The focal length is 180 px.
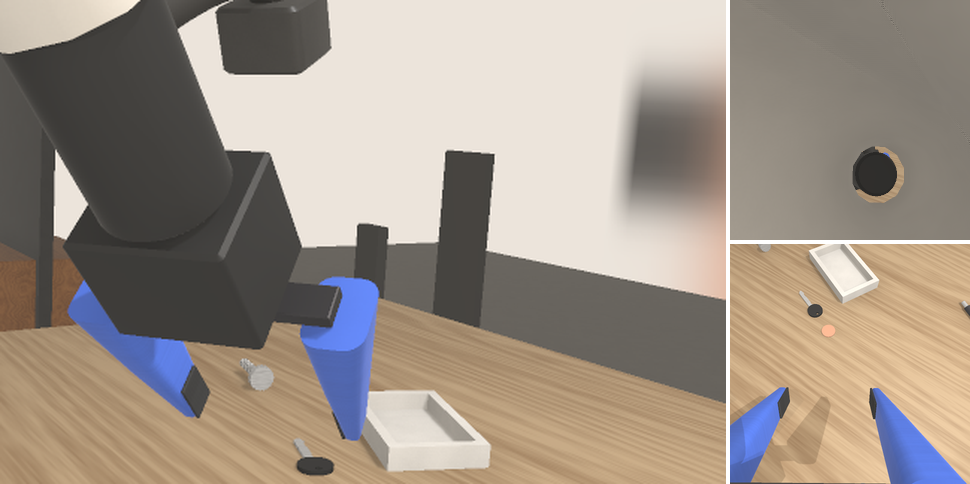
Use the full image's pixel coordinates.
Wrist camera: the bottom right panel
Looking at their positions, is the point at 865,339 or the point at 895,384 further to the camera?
the point at 865,339

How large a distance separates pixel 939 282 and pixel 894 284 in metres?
0.077

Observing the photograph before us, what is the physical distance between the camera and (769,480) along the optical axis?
0.610 ft

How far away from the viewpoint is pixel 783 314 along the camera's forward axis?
259mm

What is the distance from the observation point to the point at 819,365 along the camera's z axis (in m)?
0.236

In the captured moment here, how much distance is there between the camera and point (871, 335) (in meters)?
0.258

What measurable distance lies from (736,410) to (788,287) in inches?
7.68

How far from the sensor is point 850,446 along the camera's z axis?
0.204m

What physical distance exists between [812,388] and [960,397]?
0.192 metres

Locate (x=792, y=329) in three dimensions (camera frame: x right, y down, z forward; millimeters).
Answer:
(-84, -50, 251)

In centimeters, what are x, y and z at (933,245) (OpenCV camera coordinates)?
(15.5, -22.1, 33.5)

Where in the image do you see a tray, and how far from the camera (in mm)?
(843, 270), 294 mm

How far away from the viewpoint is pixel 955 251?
0.334 metres

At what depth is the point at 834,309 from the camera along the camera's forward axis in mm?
269

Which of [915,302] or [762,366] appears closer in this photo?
[762,366]

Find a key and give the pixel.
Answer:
[812,307]

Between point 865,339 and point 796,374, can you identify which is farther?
point 865,339

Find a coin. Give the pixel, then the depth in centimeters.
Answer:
(828, 330), 25.3 centimeters

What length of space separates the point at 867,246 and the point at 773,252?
169mm

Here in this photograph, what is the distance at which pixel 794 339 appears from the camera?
24.6 centimetres
